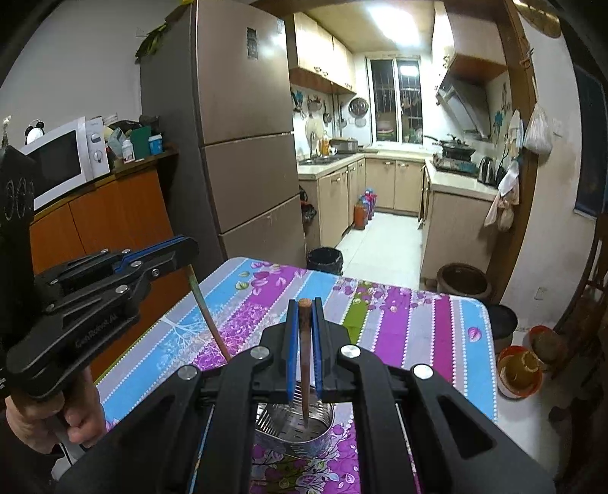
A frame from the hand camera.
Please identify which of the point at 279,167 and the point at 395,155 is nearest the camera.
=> the point at 279,167
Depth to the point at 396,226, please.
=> 261.5 cm
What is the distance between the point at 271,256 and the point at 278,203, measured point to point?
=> 26.5 cm
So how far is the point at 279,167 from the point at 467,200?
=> 113.2 cm
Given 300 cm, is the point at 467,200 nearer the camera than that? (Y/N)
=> Y
